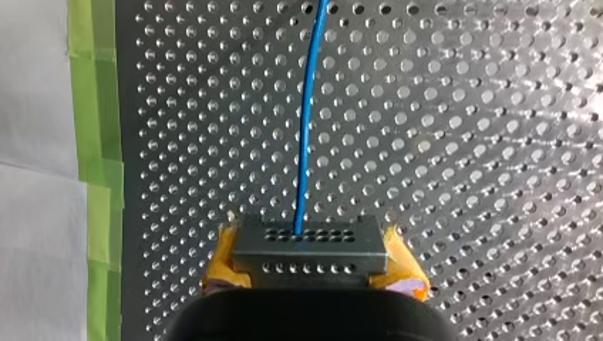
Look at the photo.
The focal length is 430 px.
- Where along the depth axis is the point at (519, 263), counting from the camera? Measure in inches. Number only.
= 13.2
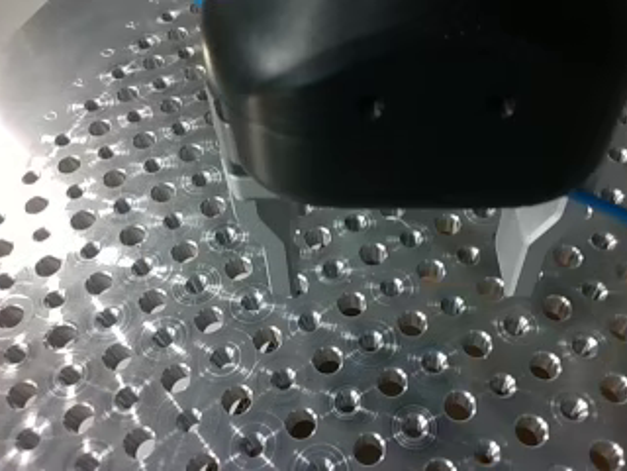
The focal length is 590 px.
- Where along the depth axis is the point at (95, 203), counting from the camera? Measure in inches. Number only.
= 8.7
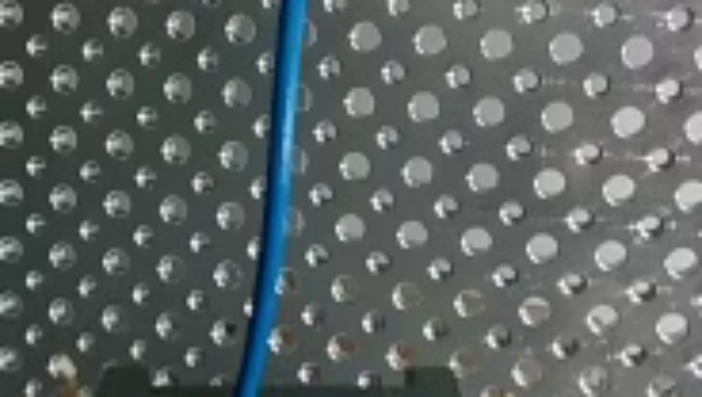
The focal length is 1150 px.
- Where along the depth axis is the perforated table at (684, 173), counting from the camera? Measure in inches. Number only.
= 13.7
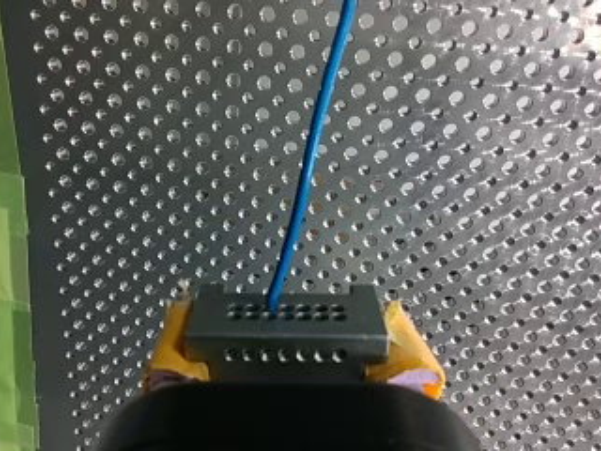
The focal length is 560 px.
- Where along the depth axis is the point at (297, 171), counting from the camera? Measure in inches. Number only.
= 15.0
